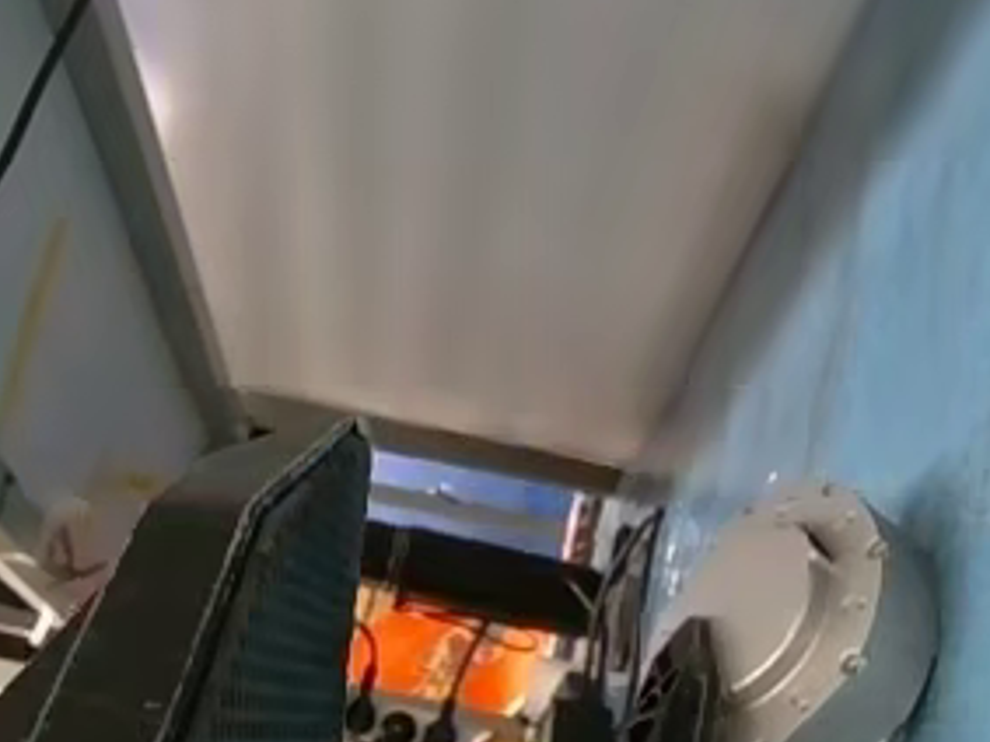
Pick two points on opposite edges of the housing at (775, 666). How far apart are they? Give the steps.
Real span ≈ 7.8 cm
Endpoints: (711, 735), (894, 541)
Span in the image = √((894 - 711)² + (735 - 541)²) = 267 px
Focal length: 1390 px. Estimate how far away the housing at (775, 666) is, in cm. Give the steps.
Distance = focal length · real span / span in the image = 1390 · 7.8 / 267 = 40.6 cm
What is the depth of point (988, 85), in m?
0.48
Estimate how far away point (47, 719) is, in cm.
6.6
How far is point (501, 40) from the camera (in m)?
0.86
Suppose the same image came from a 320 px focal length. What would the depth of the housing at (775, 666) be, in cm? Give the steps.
Distance = focal length · real span / span in the image = 320 · 7.8 / 267 = 9.3 cm
